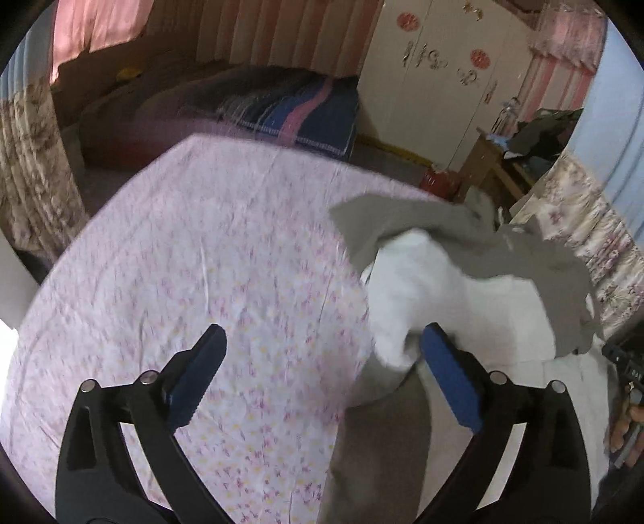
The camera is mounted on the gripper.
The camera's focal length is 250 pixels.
Which is closer: pixel (326, 448), pixel (169, 333)?
A) pixel (169, 333)
B) pixel (326, 448)

B) pixel (326, 448)

Which is closer: pixel (366, 104), pixel (440, 377)?
A) pixel (366, 104)
B) pixel (440, 377)

B) pixel (440, 377)

Which is closer: pixel (441, 167), pixel (241, 263)?
A) pixel (241, 263)
B) pixel (441, 167)

A) pixel (241, 263)

Say the depth of pixel (403, 175).
A) 2082 mm
B) 4473 mm
C) 970 mm

A) 2082 mm

